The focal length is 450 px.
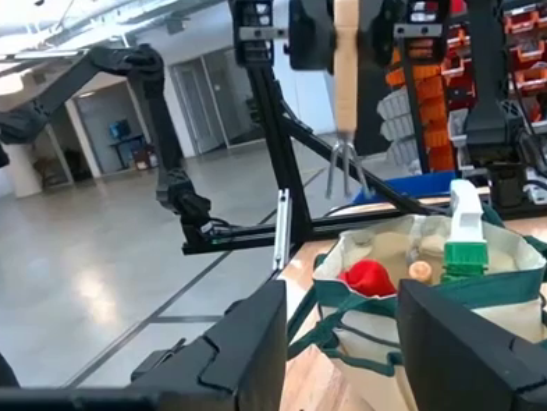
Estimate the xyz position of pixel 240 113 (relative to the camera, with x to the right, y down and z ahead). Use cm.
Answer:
(-41.4, -116.2, 576.0)

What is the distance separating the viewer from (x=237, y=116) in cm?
576.5

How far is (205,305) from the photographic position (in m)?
2.823

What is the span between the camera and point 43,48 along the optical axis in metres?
5.470

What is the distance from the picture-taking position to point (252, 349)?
0.069 meters

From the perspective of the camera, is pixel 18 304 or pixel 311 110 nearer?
pixel 18 304

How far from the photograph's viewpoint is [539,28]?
6.576 feet

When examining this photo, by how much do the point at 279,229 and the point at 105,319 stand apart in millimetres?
2613

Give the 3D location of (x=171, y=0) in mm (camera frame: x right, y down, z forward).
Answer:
(-1197, -2424, 5434)

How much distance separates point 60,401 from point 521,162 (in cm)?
75.6

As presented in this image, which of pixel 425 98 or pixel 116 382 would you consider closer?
pixel 116 382

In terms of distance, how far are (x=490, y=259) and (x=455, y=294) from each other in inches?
3.47

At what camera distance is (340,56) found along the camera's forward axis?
12.46 inches

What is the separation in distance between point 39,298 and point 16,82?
9.917 ft

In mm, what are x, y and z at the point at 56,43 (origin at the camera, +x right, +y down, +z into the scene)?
(-2573, -1916, 5485)

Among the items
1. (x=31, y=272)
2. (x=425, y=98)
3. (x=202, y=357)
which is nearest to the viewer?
(x=202, y=357)

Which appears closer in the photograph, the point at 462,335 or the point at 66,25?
the point at 462,335

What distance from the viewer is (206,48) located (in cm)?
559.4

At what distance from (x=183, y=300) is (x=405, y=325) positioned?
9.913ft

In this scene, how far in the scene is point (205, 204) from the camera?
95.3cm

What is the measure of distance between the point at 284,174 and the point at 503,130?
0.364 meters

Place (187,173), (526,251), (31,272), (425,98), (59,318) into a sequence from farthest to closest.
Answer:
(31,272), (59,318), (425,98), (187,173), (526,251)

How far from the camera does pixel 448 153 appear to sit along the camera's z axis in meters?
2.625
